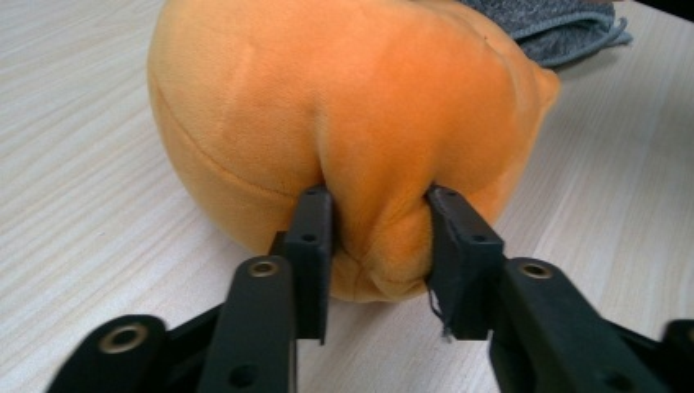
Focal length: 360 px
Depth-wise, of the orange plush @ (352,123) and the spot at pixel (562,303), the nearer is the spot at pixel (562,303).
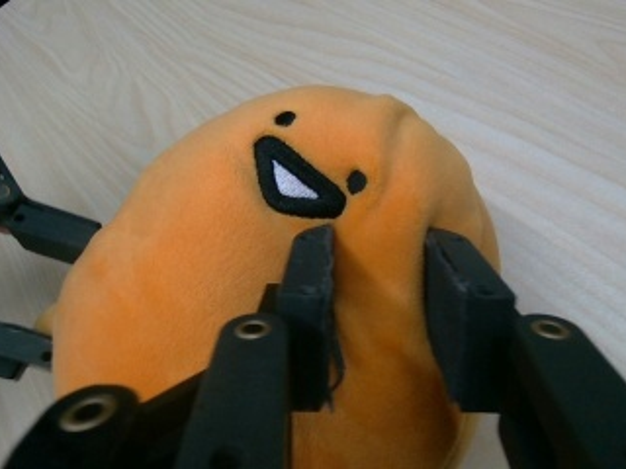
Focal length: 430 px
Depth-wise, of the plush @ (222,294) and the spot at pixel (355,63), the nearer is the plush @ (222,294).
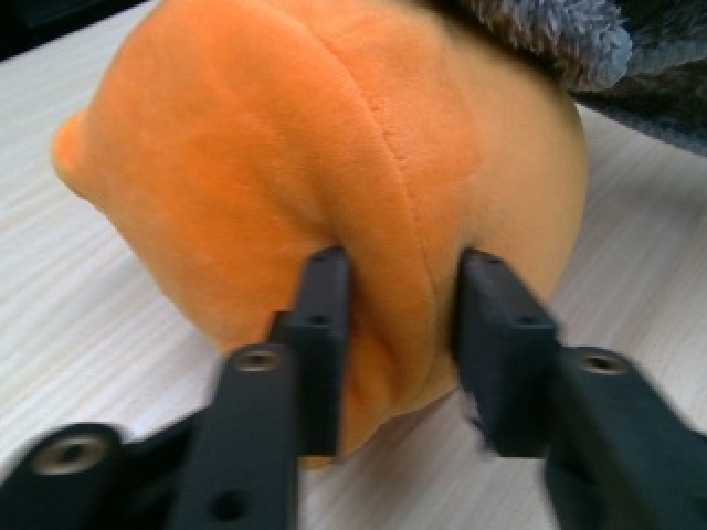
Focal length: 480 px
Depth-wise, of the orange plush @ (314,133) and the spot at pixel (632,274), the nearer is the orange plush @ (314,133).
